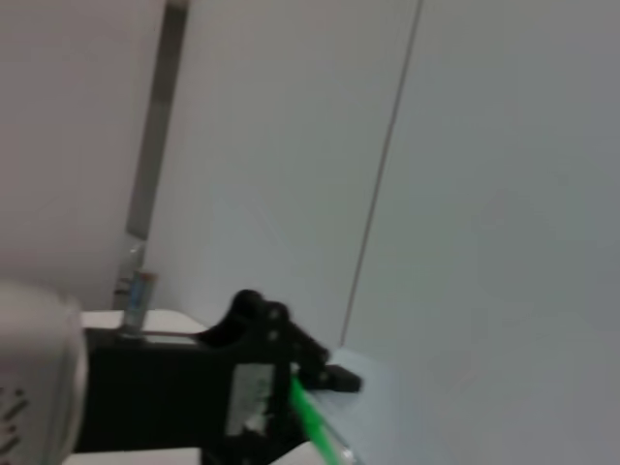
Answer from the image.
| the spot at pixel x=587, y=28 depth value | 0.47 m. |
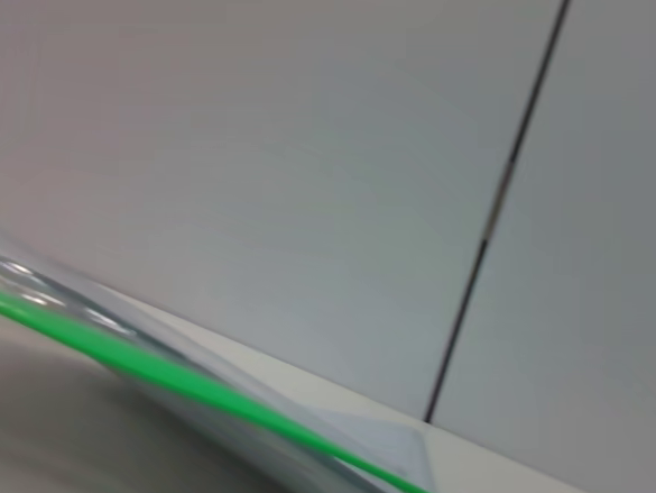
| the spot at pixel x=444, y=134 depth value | 0.40 m. |
